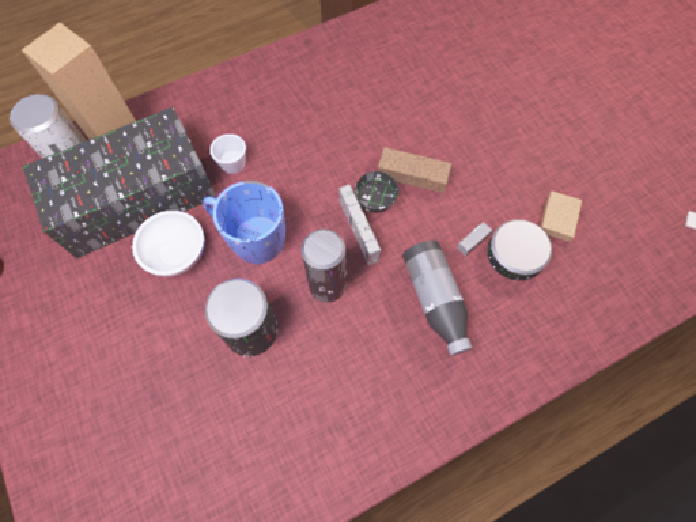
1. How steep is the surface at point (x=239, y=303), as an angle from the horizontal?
approximately 0°
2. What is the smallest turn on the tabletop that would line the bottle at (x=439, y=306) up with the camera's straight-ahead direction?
approximately 17°
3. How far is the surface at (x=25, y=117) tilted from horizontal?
approximately 0°
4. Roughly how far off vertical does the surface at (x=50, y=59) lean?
approximately 90°
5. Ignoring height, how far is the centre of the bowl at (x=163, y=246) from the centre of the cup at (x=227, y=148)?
approximately 170mm
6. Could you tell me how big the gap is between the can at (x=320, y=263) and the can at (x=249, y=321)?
approximately 60mm
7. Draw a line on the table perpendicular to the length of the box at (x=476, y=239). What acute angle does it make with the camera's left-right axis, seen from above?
approximately 49°
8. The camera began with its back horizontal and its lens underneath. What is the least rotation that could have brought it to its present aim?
approximately 23°
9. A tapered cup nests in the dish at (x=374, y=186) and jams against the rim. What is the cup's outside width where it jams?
approximately 64mm
